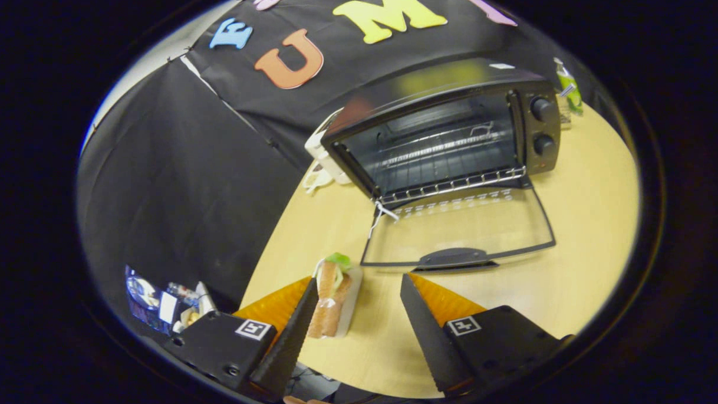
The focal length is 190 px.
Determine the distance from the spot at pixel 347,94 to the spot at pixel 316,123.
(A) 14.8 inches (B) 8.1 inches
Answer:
(B)
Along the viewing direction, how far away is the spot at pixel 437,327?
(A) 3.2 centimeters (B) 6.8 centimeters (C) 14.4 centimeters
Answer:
(B)
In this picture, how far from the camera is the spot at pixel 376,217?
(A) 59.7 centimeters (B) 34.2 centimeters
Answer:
(B)
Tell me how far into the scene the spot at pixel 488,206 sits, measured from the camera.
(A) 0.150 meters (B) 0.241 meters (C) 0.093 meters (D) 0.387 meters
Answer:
(B)
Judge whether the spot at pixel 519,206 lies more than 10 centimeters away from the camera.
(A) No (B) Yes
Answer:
(B)
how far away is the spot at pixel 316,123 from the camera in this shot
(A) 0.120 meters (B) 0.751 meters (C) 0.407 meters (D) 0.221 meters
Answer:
(B)
